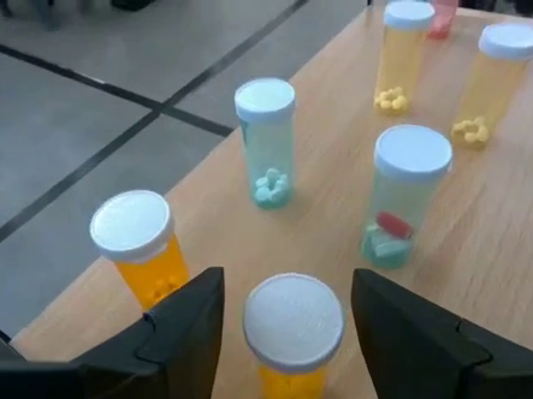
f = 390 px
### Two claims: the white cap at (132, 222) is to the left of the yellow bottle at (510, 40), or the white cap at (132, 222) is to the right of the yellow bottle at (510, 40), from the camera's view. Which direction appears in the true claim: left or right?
Left.

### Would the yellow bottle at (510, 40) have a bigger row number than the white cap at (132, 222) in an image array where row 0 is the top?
No.

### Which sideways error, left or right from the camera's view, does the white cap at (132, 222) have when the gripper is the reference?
Left.

